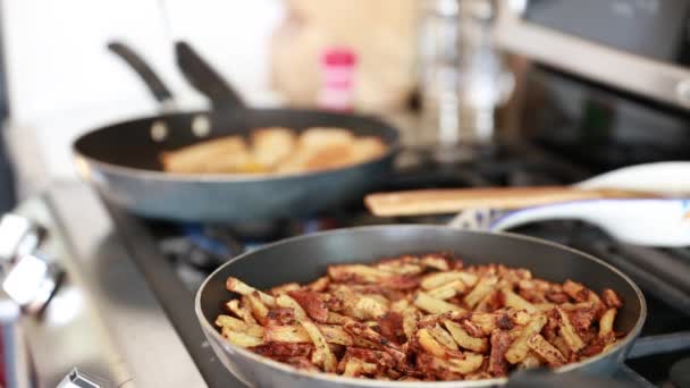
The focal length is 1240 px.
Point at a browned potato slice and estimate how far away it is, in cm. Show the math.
Location: (447, 278)
Edges: (420, 283), (476, 276)
Size in the image = sqrt((476 - 420)**2 + (283 - 276)**2) = 56 px
Physical size ~ 4.0 cm
Distance = focal length * physical size / size in the image = 1240 * 4.0 / 56 = 88.6 cm
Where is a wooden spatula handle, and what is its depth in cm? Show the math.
Location: (482, 200)
Edges: (364, 202), (657, 195)
Size in the image = sqrt((657 - 364)**2 + (202 - 195)**2) = 293 px
Physical size ~ 22.5 cm
Distance = focal length * physical size / size in the image = 1240 * 22.5 / 293 = 95.2 cm
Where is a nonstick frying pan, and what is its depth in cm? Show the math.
Location: (217, 194)
Edges: (74, 144), (389, 169)
Size in the image = sqrt((389 - 74)**2 + (169 - 144)**2) = 316 px
Physical size ~ 27.1 cm
Distance = focal length * physical size / size in the image = 1240 * 27.1 / 316 = 106.3 cm
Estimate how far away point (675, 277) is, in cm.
95.0
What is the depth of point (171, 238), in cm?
111.7
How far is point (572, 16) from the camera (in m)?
1.16
